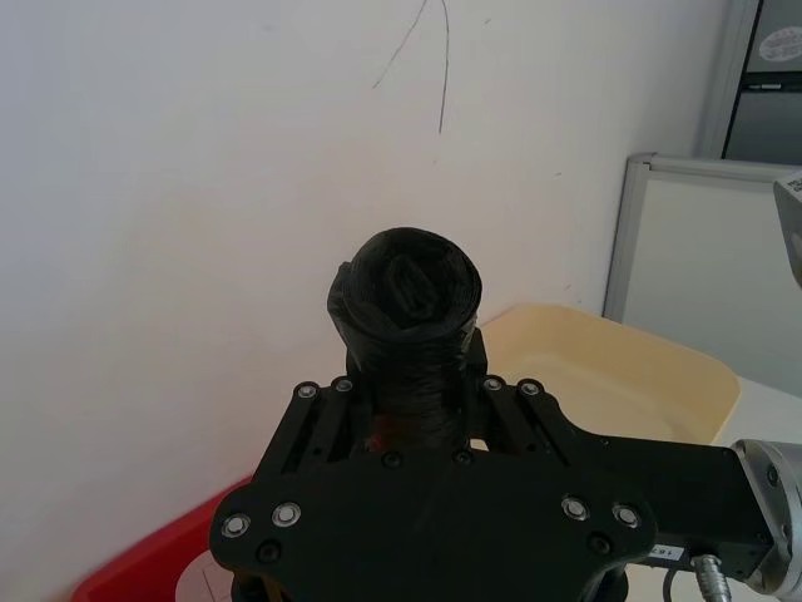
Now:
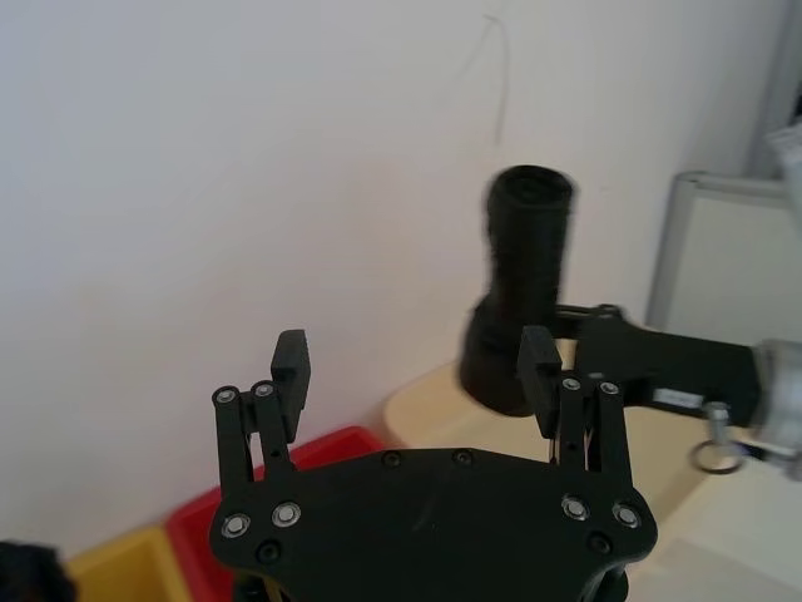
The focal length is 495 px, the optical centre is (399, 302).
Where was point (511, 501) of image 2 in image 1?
on the gripper
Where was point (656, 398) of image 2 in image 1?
moved
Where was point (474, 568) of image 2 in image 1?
on the gripper
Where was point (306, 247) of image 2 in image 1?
[224, 259]
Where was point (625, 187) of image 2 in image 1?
[579, 171]
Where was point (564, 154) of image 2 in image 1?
[515, 139]
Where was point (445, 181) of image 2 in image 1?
[385, 173]
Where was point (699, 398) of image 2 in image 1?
moved
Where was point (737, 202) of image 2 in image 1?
[690, 183]
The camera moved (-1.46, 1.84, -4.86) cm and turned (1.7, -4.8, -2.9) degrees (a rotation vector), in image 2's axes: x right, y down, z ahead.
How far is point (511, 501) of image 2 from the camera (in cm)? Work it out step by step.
In image 1: it moves with the camera, so can't triangulate
Depth ≈ 10.5 cm
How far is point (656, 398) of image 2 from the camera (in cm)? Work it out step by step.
In image 1: it moved, so can't triangulate
Depth ≈ 26.1 cm
